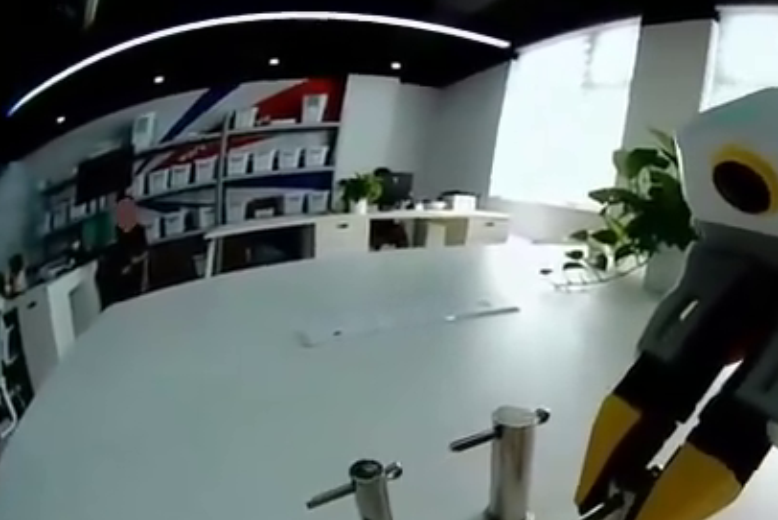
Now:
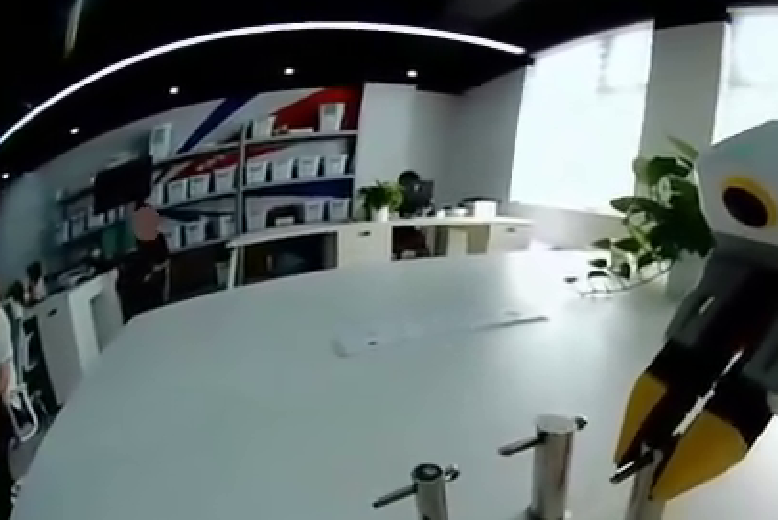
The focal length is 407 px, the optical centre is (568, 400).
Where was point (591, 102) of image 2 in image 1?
[574, 97]
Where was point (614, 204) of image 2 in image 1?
[592, 196]
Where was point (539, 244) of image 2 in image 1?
[517, 238]
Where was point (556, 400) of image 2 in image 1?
[527, 392]
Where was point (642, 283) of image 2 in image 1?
[619, 275]
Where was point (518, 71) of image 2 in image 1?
[502, 66]
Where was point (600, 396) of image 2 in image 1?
[571, 389]
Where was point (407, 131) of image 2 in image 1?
[389, 124]
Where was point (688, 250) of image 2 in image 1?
[667, 242]
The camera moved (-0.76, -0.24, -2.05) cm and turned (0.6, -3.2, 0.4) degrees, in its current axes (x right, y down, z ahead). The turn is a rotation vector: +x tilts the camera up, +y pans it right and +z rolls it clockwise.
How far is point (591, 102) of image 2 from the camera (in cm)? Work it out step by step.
Same point in image 1: (574, 97)
Lens distortion: too large to triangulate
Estimated depth ≈ 308.4 cm
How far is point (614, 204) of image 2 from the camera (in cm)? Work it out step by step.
Same point in image 1: (592, 196)
Lens distortion: too large to triangulate
Estimated depth ≈ 82.1 cm
